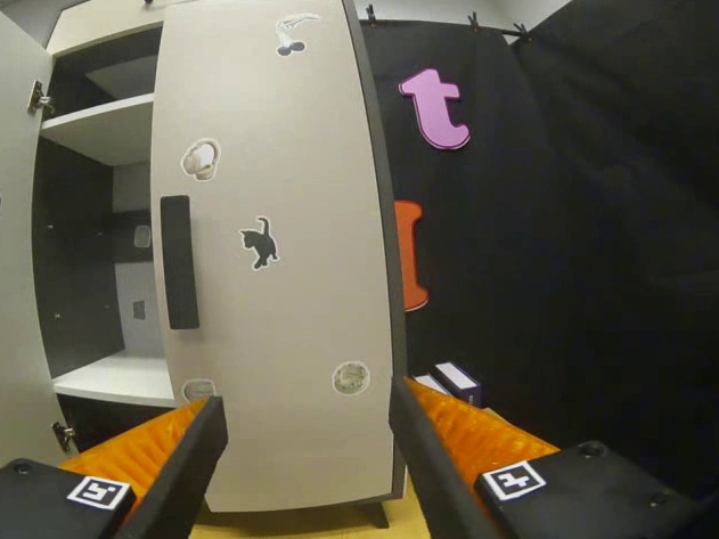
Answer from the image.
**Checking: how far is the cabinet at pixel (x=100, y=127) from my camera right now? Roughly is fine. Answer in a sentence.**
Looking through the camera, the cabinet at pixel (x=100, y=127) is about 41 centimetres away.

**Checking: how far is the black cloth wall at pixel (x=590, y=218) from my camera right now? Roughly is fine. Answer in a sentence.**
Looking through the camera, the black cloth wall at pixel (x=590, y=218) is about 91 centimetres away.

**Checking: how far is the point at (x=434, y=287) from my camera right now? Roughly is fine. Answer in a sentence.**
Looking through the camera, the point at (x=434, y=287) is about 93 centimetres away.

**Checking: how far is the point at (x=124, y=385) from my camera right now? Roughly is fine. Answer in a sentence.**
Looking through the camera, the point at (x=124, y=385) is about 42 centimetres away.

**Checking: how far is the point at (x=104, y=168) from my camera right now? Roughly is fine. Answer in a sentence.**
Looking through the camera, the point at (x=104, y=168) is about 57 centimetres away.

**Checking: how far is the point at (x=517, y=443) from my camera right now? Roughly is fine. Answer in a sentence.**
Looking through the camera, the point at (x=517, y=443) is about 10 centimetres away.

